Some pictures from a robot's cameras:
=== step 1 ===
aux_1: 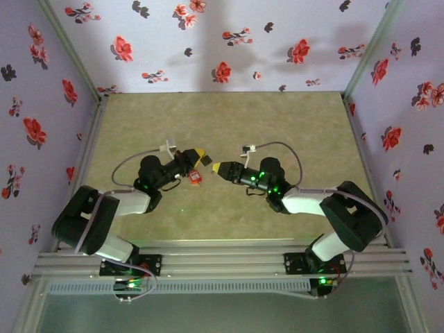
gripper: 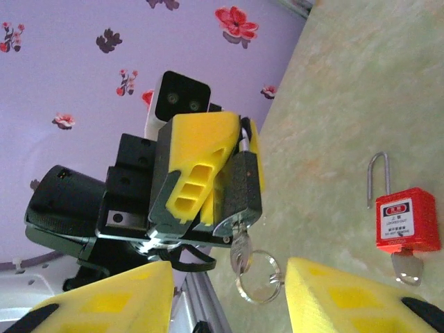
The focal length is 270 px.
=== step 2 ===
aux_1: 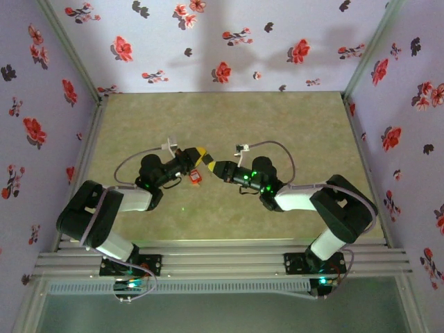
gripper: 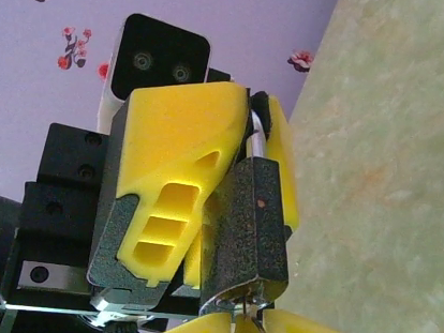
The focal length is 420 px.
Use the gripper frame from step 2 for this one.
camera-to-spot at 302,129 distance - 55 cm
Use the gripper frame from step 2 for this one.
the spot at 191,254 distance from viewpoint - 13 cm
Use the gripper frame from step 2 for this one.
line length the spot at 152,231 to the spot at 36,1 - 61 cm
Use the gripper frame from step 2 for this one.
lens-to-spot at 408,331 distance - 26 cm
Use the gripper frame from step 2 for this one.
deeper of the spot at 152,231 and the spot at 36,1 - the spot at 36,1
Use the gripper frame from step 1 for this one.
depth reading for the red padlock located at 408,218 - 21 cm
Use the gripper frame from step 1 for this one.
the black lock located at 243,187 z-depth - 11 cm
